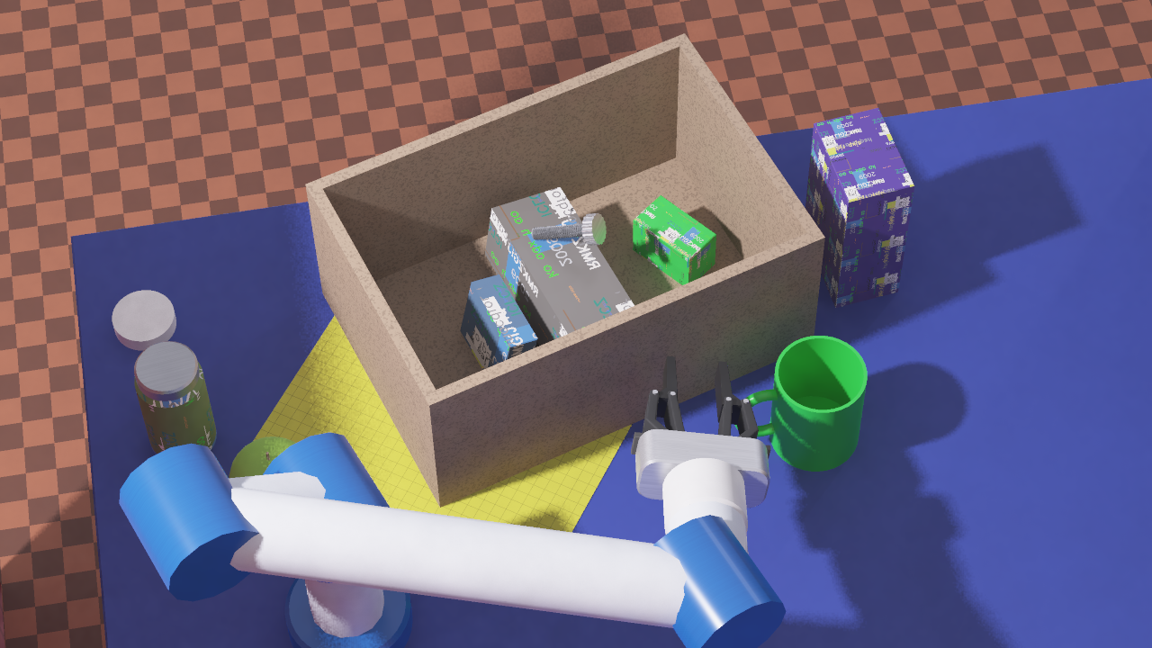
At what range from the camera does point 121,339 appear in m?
2.47

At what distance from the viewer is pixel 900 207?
238.4 centimetres

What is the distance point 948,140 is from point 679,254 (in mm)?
319

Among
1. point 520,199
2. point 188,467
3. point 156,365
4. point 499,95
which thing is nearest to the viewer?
point 188,467

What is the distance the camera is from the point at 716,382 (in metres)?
2.29

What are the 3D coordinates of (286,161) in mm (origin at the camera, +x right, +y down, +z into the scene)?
(-370, -208, 3414)

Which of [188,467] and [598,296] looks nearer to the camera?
[188,467]

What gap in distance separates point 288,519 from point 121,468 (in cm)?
41.6

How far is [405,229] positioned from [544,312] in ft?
0.52

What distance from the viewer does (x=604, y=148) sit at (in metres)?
2.52

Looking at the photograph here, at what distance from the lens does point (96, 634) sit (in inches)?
119.60

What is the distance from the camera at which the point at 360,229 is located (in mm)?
2434

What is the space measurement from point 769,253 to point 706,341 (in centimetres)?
10.6

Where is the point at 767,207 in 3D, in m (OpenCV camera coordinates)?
(0.172, -0.105, 2.399)

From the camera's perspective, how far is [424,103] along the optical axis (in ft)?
11.36

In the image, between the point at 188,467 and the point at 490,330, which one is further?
the point at 490,330

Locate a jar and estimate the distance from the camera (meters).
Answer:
(174, 397), 2.309 meters

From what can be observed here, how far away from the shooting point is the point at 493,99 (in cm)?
346.7
